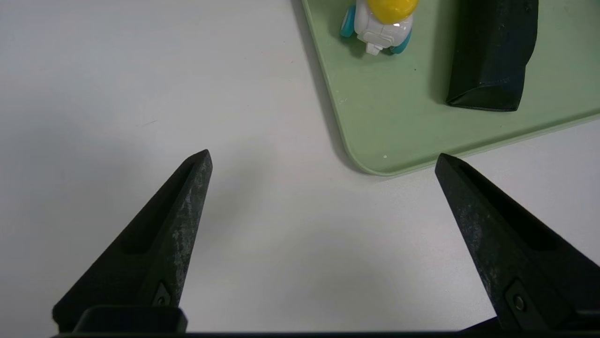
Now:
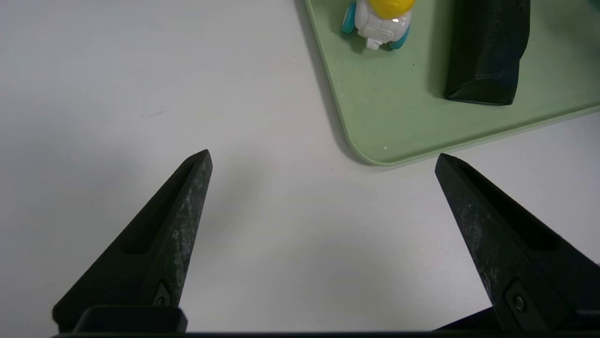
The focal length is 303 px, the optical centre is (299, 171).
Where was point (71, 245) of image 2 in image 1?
[64, 258]
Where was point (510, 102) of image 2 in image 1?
[515, 108]
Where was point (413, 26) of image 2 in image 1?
[415, 31]
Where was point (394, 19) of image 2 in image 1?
[395, 24]
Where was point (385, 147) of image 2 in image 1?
[385, 156]
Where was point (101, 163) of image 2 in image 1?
[93, 174]
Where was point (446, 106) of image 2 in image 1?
[449, 113]
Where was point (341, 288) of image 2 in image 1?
[338, 299]
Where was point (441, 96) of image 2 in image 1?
[444, 102]
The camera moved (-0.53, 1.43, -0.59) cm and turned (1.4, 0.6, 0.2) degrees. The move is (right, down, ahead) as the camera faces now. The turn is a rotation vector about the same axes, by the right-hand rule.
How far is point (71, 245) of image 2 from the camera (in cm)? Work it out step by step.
Match in image 1: (64, 258)
Lens distortion: small
With the camera's turn undone = (64, 258) rotated by (-1.4, -0.6, -0.2) degrees = (57, 268)
Disparity in y = 268 - 245 = 23 px
Pixels from centre = 268 - 171 = 97 px
Depth = (focal length * move down - pixels from centre * move ahead) / disparity = (303 * 1.43 - 97 * (-0.59)) / 23 = (433.29 - (-57.23)) / 23 = 490.52 / 23 = 21.3 cm
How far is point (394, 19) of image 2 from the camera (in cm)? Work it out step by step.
Match in image 1: (395, 24)
Lens distortion: small
With the camera's turn undone = (395, 24) rotated by (-1.4, -0.6, -0.2) degrees = (390, 33)
Disparity in y = 33 - 19 = 14 px
Pixels from centre = 33 - 171 = -138 px
Depth = (focal length * move down - pixels from centre * move ahead) / disparity = (303 * 1.43 - (-138) * (-0.59)) / 14 = (433.29 - 81.42) / 14 = 351.87 / 14 = 25.1 cm
